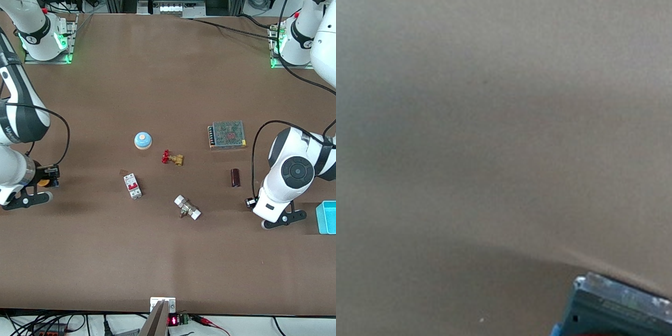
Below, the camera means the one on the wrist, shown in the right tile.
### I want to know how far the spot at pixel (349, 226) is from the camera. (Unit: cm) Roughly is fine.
Roughly 24cm from the viewpoint.

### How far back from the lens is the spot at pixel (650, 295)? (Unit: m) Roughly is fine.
Approximately 0.21m.

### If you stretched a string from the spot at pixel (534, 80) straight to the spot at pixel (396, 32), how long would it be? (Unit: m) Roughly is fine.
approx 0.05m

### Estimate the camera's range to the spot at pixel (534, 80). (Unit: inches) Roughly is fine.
It's roughly 8in from the lens.

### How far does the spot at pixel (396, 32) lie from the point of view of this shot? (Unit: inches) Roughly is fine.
Close to 9in.

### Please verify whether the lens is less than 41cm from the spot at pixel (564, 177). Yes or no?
Yes

